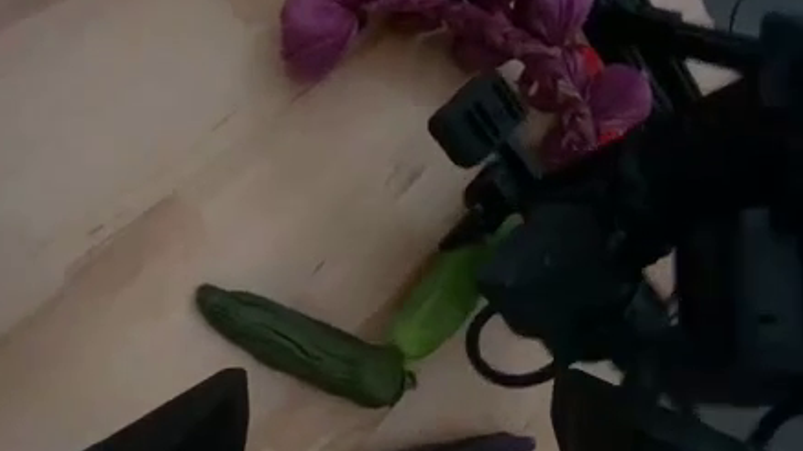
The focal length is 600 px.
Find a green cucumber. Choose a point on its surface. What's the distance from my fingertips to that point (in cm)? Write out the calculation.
Where the fingertips would meet: pixel (407, 398), depth ≈ 11.0 cm
Green cucumber: pixel (354, 369), depth ≈ 33.8 cm
Forward = object depth - fingertip depth = 33.8 - 11.0 = 22.8 cm
Right of the fingertips ≈ -0.9 cm
Down from the fingertips ≈ 2.3 cm
Straight-line distance = sqrt(forward^2 + right^2 + down^2) = sqrt(22.8^2 + (-0.9)^2 + 2.3^2) = 22.9 cm
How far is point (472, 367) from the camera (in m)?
0.418
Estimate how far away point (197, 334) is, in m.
0.325
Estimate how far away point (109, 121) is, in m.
0.311
